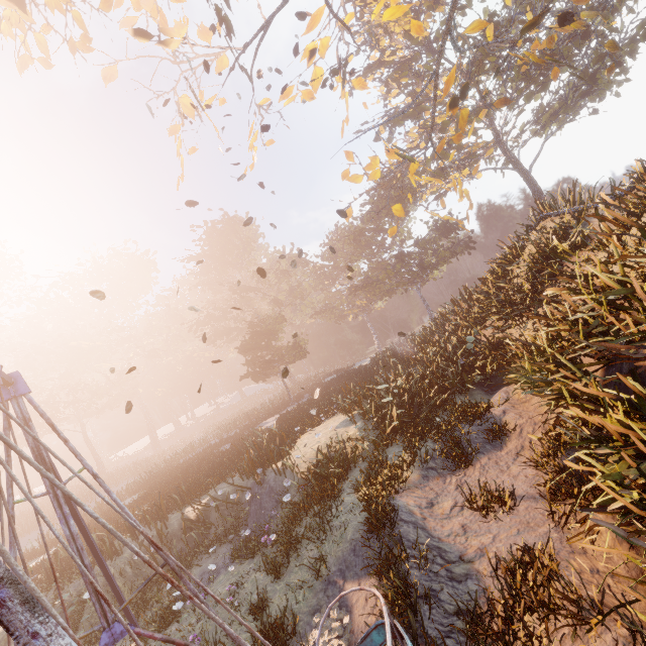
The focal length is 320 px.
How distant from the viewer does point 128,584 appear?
34.2ft

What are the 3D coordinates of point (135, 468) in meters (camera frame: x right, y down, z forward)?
(-23.12, 18.01, 39.88)

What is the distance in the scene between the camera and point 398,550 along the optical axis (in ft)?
18.2

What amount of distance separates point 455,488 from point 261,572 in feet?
17.1

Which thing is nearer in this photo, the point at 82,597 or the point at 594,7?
the point at 82,597

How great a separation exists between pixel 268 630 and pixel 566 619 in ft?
16.1

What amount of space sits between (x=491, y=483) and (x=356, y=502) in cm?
329

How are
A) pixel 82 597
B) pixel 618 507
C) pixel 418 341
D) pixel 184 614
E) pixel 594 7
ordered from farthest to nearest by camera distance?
pixel 594 7, pixel 418 341, pixel 82 597, pixel 184 614, pixel 618 507

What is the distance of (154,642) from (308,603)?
414 centimetres

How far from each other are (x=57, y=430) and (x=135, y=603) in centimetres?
747

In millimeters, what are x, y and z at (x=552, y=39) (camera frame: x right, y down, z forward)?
(9009, -11108, 12672)

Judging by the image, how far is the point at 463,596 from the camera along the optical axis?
4961 millimetres

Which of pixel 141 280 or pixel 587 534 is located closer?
pixel 587 534

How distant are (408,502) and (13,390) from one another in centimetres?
803

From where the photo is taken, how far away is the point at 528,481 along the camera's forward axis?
671 centimetres

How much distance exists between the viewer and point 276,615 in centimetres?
630

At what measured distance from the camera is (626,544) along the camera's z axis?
185 inches

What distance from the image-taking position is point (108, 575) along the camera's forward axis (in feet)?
22.6

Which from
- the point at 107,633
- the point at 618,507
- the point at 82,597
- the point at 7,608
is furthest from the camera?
the point at 82,597

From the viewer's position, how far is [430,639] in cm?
434

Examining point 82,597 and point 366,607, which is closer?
point 366,607

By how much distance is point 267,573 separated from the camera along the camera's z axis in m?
7.71

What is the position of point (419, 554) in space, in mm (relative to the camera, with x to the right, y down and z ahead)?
(1708, 4104, 5723)
